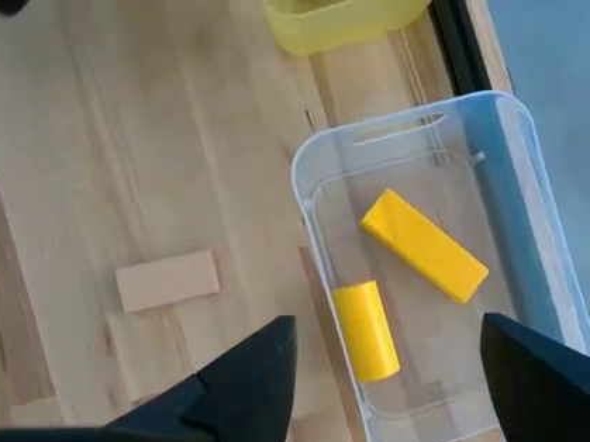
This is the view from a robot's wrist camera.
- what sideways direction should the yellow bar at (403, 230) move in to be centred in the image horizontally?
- Left.
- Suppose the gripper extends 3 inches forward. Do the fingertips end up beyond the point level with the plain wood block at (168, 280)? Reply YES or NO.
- NO.
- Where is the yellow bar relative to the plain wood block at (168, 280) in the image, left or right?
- Right.
